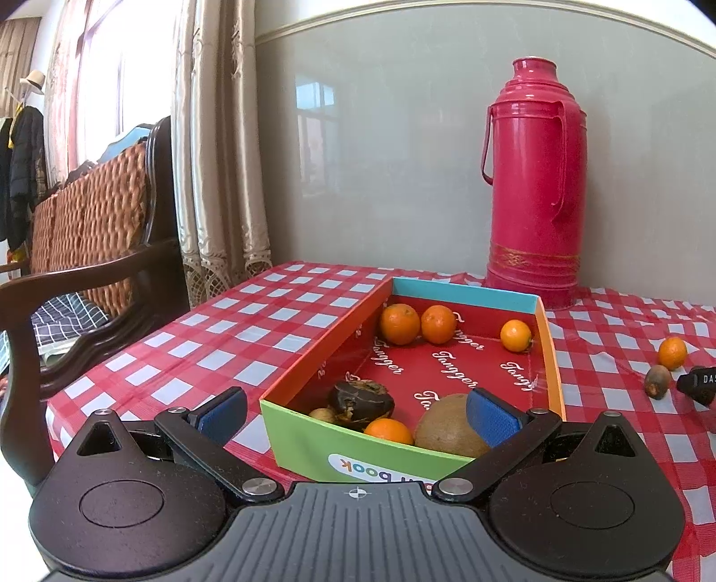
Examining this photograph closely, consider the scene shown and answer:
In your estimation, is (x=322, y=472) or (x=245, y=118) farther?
(x=245, y=118)

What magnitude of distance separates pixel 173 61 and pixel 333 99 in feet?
1.37

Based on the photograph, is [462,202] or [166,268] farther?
[166,268]

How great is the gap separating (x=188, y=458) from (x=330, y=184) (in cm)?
63.7

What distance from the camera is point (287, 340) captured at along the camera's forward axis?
36.5 cm

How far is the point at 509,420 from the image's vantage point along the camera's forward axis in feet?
0.33

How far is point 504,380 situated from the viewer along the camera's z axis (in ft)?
0.91

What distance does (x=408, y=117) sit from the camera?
0.53 meters

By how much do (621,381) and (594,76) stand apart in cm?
51.1

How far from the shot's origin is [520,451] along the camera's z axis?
71 millimetres

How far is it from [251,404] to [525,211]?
1.280 ft

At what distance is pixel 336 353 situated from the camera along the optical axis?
265mm

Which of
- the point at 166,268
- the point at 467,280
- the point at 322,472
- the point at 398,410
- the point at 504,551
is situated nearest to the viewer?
the point at 504,551

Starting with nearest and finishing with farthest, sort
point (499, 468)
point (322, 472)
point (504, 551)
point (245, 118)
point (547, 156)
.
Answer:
point (504, 551)
point (499, 468)
point (322, 472)
point (547, 156)
point (245, 118)

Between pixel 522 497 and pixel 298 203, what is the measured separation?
700 mm

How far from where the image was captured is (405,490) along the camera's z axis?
61 mm

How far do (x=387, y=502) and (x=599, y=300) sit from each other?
53.6 centimetres

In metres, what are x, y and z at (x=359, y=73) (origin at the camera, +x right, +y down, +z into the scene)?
(0.001, -0.457, 0.530)

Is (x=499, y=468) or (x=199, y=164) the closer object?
(x=499, y=468)

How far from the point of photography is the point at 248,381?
290mm

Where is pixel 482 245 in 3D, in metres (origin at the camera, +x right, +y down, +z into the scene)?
(0.221, -0.115, 0.560)

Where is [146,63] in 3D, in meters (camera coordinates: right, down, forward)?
(-0.817, -0.948, 0.818)

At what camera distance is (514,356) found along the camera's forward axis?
0.31 metres
